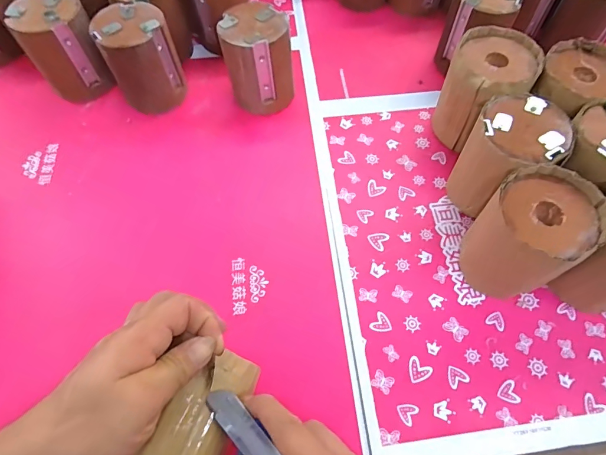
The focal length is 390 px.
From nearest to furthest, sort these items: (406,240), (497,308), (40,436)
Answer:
(40,436)
(497,308)
(406,240)

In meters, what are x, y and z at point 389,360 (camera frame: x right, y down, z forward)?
(0.080, 0.122, 0.359)

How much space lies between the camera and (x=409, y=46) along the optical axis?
0.56 m

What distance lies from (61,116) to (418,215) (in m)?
0.46

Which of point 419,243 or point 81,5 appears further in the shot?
point 81,5

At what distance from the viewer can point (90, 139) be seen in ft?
1.61

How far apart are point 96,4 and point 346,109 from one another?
31.3cm

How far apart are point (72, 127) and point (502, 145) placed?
1.606ft

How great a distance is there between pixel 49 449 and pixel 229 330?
0.602 feet

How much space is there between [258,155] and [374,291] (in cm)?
21.8

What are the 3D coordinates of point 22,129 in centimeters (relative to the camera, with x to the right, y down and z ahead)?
(-34.3, -12.0, 49.9)

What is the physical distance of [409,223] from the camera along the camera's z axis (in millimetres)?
426

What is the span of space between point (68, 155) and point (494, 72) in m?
0.49

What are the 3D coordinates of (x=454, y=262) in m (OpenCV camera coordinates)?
(0.158, 0.036, 0.402)

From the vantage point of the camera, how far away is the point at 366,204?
0.44 metres

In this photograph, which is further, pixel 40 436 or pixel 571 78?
pixel 571 78

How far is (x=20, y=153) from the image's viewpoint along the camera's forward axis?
0.48 m

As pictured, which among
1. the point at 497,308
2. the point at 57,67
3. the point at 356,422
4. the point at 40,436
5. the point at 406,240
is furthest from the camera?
the point at 57,67

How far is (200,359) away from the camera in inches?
10.50

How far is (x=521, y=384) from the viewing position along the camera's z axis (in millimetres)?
345

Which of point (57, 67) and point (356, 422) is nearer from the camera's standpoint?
point (356, 422)

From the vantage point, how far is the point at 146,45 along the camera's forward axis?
1.418 feet

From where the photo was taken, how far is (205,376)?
28.0 cm
